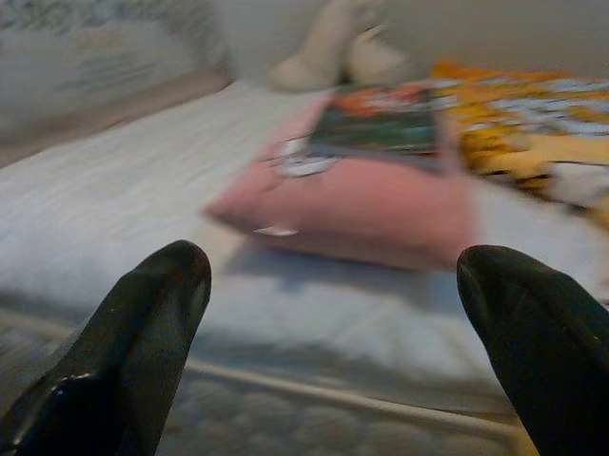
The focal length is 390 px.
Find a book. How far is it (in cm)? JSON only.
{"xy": [383, 123], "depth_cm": 46.8}
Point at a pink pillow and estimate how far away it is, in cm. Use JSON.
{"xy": [371, 211], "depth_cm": 37.9}
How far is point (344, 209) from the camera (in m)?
0.383
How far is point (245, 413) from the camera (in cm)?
44.7
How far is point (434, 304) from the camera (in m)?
0.399
